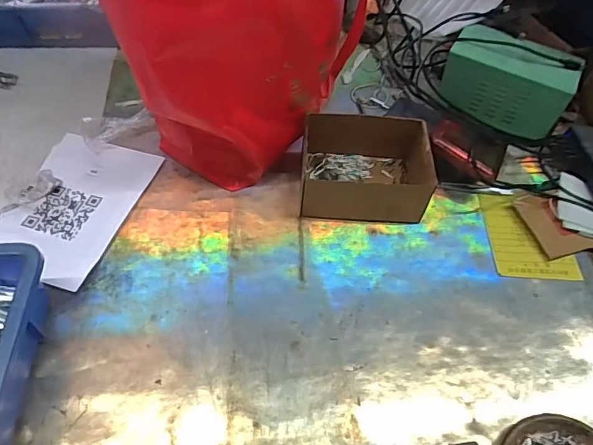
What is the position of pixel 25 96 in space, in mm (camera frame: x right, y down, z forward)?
(-398, -184, 651)

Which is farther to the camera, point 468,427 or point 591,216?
point 591,216

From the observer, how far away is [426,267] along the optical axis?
0.528 meters

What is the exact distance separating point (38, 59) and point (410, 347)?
0.688 meters

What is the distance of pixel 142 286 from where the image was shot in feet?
1.615

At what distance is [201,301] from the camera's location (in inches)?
19.09

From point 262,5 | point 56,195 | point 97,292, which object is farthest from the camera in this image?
point 56,195

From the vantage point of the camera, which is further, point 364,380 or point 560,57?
point 560,57

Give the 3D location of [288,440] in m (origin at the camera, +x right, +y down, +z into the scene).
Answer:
(-0.008, 0.199, 0.413)

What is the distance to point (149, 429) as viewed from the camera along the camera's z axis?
411 mm

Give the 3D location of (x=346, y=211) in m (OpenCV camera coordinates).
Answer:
(0.061, -0.013, 0.558)

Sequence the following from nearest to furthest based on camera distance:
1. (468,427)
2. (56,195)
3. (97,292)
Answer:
(468,427) < (97,292) < (56,195)

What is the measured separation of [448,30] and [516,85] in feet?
0.410

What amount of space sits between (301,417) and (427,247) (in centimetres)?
24.6

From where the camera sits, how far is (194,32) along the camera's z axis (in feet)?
1.304

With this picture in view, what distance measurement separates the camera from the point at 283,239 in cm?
53.8

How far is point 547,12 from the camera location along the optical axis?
0.742 meters

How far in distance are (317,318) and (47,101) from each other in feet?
1.643

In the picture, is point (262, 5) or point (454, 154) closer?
point (262, 5)

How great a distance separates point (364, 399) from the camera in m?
0.438

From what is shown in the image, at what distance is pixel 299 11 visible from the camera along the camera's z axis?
0.403 m

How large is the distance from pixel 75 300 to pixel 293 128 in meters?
0.320

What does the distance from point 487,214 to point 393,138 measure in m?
0.153
